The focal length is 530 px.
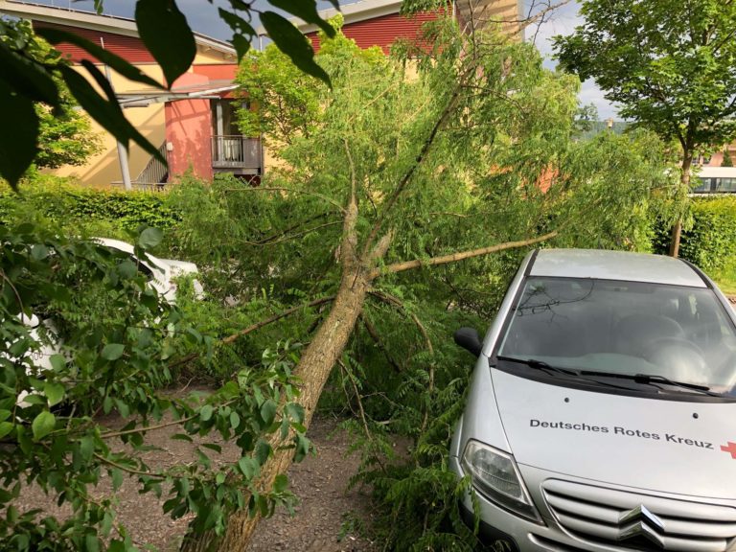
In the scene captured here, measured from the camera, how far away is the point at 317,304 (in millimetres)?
4523

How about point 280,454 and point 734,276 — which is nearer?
point 280,454

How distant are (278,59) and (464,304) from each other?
40.6ft

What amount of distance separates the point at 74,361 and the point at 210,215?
366 cm

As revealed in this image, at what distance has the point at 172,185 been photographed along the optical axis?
553cm

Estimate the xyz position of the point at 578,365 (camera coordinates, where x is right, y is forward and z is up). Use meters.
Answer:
(1.29, 3.25, -0.55)

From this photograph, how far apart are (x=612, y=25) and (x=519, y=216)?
907 centimetres

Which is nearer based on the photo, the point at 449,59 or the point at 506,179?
the point at 449,59

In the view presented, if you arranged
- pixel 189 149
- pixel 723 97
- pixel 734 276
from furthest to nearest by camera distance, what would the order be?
1. pixel 189 149
2. pixel 734 276
3. pixel 723 97

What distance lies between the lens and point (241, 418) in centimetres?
169

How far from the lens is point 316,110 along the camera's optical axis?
612 centimetres

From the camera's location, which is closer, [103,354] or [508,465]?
[103,354]

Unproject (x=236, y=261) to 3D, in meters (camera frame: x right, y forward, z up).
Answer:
(-1.41, 5.64, 0.16)

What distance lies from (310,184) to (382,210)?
1.24 meters

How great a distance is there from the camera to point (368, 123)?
197 inches

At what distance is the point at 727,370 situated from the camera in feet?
10.4

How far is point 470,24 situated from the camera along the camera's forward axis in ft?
13.1

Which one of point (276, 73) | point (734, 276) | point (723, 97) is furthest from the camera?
point (276, 73)

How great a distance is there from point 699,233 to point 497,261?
10.6m

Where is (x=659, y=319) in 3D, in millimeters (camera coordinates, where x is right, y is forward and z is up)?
(1985, 3596, -297)

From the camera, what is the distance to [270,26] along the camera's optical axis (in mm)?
718

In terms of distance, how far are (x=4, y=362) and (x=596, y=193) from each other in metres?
5.11

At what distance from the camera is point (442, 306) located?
572 cm
